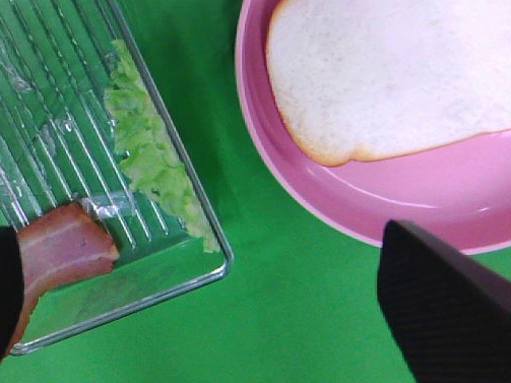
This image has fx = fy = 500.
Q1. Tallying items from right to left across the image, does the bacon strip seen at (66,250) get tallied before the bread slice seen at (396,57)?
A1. no

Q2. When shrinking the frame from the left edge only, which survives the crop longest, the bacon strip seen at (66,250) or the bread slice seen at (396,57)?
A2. the bread slice

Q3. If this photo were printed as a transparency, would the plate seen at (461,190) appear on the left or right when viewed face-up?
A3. right

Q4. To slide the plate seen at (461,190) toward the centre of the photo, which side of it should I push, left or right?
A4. right

